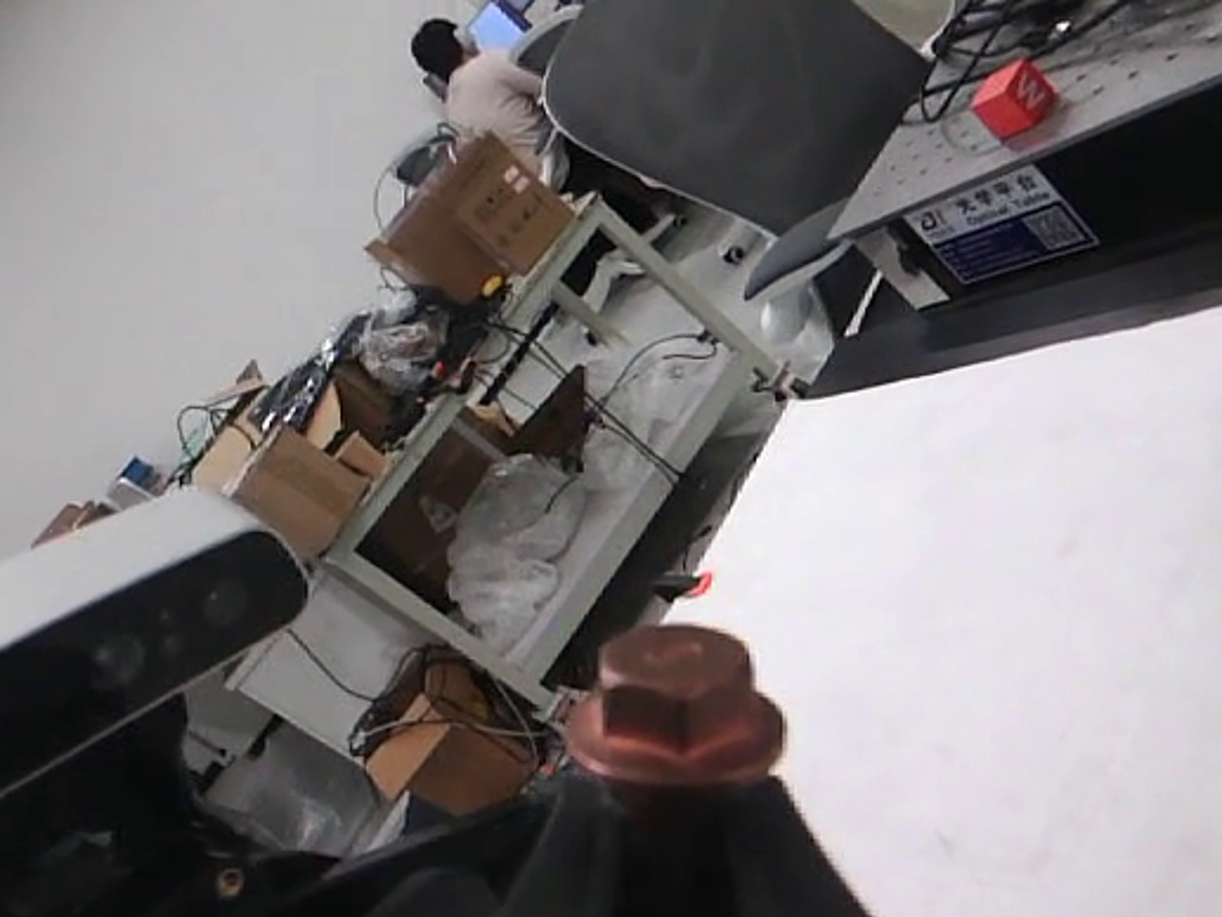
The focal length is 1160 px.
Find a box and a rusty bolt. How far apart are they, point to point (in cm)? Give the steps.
Box: at (457, 766), depth ≈ 250.5 cm
Rusty bolt: at (679, 714), depth ≈ 9.7 cm
Gap in the image plane ≈ 68.5 cm
Depth gap = 250.5 − 9.7 = 240.8 cm
Distance = √(gap in the image plane² + depth gap²) = √(68.5² + 240.8²) = 250.4 cm
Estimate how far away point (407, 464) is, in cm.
252.0
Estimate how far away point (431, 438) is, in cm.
254.2
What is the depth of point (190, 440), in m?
3.706
